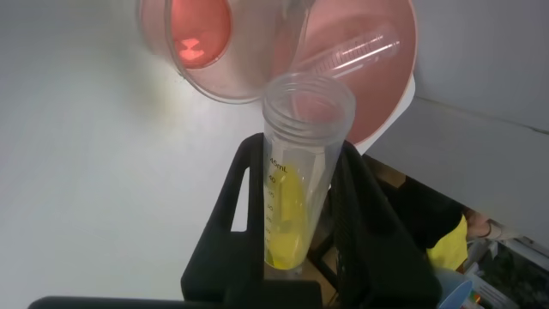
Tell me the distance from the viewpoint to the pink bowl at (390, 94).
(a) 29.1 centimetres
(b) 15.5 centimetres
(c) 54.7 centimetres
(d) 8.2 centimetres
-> a
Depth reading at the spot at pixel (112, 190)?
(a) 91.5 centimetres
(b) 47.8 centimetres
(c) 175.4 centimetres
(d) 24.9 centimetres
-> d
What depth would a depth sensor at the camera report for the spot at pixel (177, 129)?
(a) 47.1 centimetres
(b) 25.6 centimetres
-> b
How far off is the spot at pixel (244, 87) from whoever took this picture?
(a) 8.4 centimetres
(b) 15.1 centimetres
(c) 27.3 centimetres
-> c
